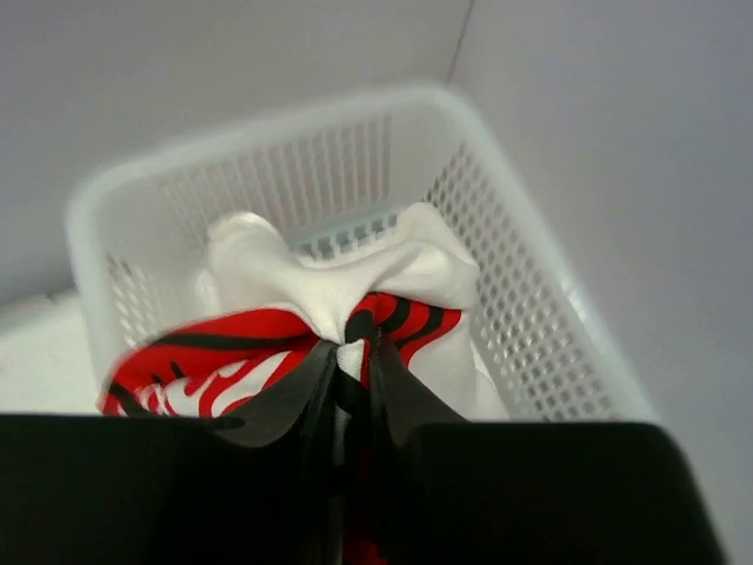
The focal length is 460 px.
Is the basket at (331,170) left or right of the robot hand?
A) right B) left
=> B
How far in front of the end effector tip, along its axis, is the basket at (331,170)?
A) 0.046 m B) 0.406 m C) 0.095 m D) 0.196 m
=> D
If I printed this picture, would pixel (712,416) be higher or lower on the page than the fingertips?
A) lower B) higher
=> A
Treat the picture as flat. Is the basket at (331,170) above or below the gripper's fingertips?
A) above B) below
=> A
